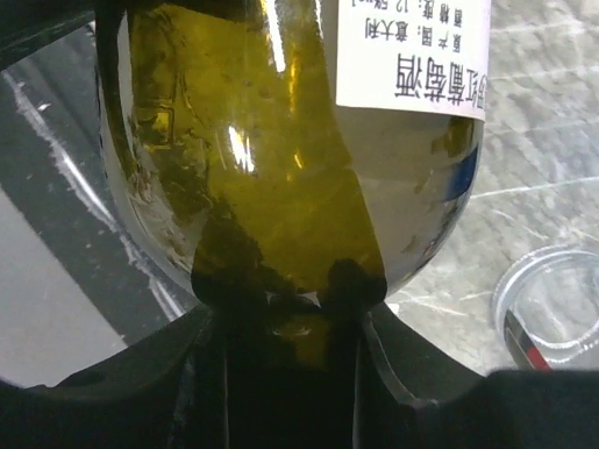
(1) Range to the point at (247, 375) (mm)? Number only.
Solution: 101
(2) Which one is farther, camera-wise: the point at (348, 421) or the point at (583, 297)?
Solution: point at (583, 297)
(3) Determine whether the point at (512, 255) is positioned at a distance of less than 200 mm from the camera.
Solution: Nope
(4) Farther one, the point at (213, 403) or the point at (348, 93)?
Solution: point at (213, 403)
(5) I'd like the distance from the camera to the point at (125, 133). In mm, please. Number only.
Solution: 84
